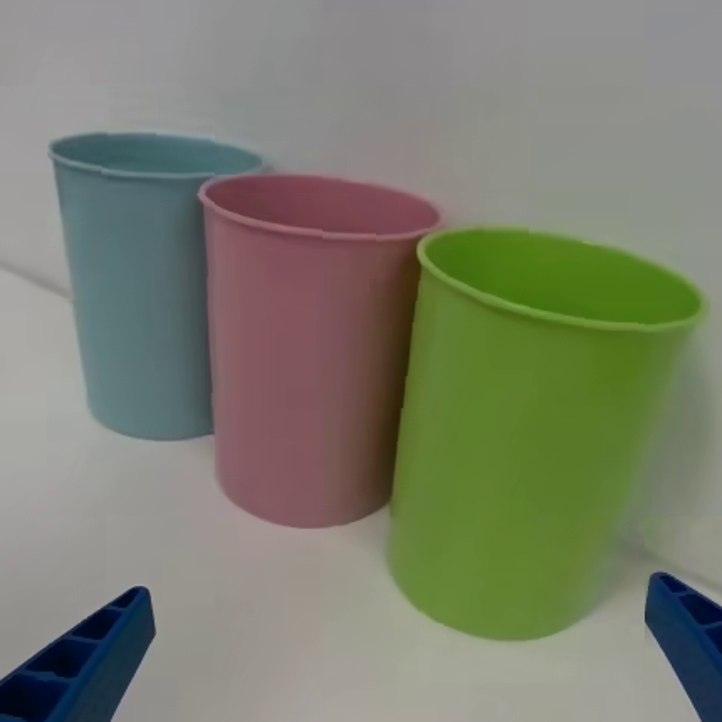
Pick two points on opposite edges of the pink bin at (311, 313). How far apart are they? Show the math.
True size: about 26.8 cm
Opposite edges: (320, 177), (320, 526)
Size in the image = 526 - 177 = 349 px
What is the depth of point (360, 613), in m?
0.426
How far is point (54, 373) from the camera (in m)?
0.643
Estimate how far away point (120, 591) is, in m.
0.416
